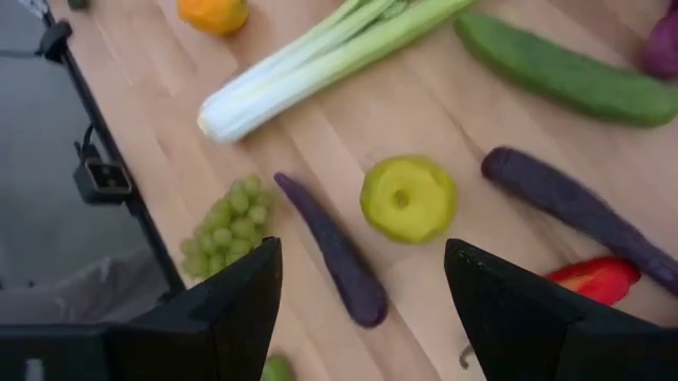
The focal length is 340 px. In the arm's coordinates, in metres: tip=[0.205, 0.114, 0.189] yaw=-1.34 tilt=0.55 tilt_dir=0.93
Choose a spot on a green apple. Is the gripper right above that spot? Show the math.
Green apple: pixel (408, 198)
Spot straight below the gripper: (425, 229)
Offset right in the picture ≈ -0.012 m
Offset up in the picture ≈ 0.022 m
Picture right, in the arm's axes = (cos(yaw), sin(yaw)) = (cos(-1.34), sin(-1.34)) = (0.229, -0.973)
Picture up, in the arm's axes = (-sin(yaw), cos(yaw)) = (0.973, 0.229)
Move = offset right × picture right + offset up × picture up = -0.012 × (0.229, -0.973) + 0.022 × (0.973, 0.229) = (0.019, 0.017) m
Target = tip + move = (0.205, 0.114) + (0.019, 0.017) = (0.224, 0.131) m
Distance to move = √(0.019² + 0.017²) = 0.025 m
Lined up (within 0.02 m)? 0.025 ≥ 0.02, so no
